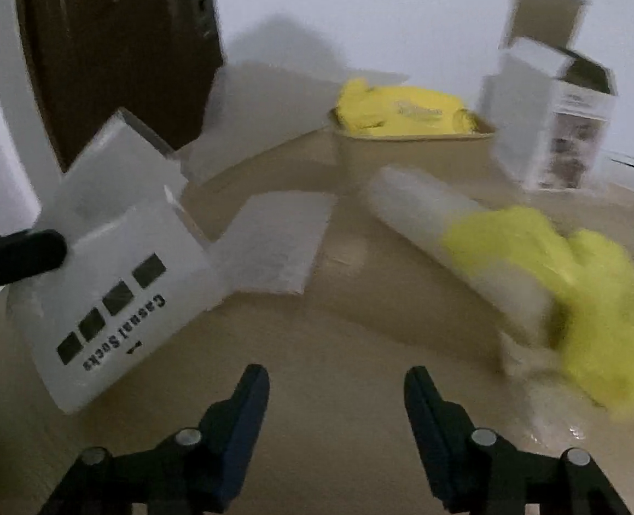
I'm trying to tell which is farther from the camera, the surface at (225, 146) or the surface at (141, 224).
Answer: the surface at (225, 146)
I'm trying to tell which is farther from the camera, the surface at (317, 276) or the surface at (301, 347).
Answer: the surface at (317, 276)
I'm trying to tell which is farther from the camera, the surface at (506, 149) or the surface at (348, 436).
Answer: the surface at (506, 149)
how far the surface at (506, 149) from the surface at (301, 347)
Answer: 294 millimeters
